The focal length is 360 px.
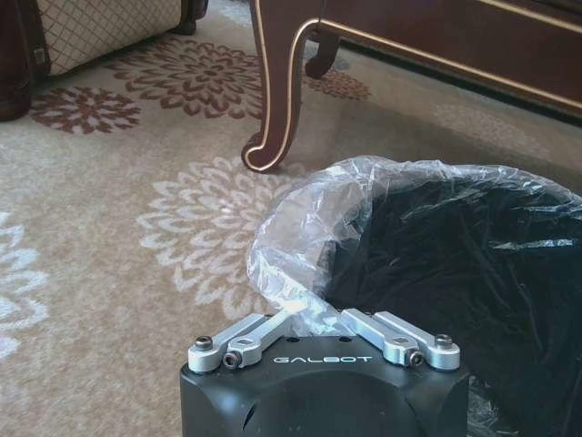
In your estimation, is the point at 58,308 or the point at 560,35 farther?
the point at 560,35

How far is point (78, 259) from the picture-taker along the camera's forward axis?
1.640ft

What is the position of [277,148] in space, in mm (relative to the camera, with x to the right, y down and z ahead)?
(-29, -151, 724)

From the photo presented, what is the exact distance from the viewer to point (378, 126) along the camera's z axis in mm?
1113

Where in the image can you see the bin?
[455, 264]

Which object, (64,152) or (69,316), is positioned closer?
(69,316)

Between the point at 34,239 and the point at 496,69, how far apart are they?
73.8 cm

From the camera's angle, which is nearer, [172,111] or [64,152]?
[64,152]

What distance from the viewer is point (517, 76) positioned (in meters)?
0.555

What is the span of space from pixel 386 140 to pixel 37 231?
87.6cm

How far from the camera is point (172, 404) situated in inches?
15.50

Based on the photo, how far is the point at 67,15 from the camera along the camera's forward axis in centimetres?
74.3

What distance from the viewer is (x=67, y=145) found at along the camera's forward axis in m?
0.681

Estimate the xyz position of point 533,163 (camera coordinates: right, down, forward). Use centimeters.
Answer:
(81.4, -20.4, 119.8)

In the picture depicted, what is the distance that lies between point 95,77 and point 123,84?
6.8 cm

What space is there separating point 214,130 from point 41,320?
55.4cm

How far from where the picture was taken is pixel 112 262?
20.07 inches

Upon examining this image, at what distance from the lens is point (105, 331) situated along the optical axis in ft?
1.425
